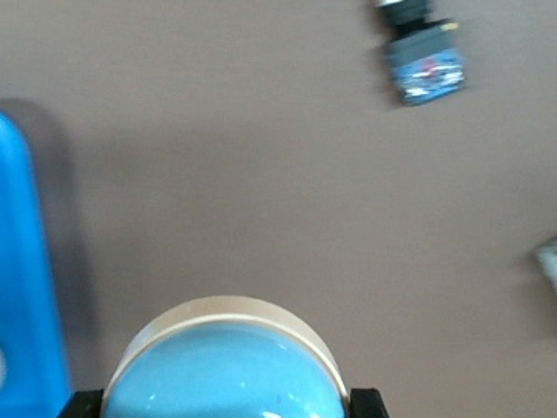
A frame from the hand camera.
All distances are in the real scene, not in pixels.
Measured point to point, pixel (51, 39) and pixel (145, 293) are 17.6 centimeters apart.
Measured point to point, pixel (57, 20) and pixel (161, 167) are 11.1 centimeters apart.
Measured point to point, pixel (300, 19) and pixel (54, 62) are 15.6 centimeters apart.
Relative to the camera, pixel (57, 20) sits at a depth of 36.4 centimeters.
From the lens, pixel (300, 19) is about 36.3 centimeters away.
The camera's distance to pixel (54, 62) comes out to 37.0 centimeters.
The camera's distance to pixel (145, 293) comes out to 40.4 centimeters.
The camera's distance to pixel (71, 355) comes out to 41.4 centimeters.
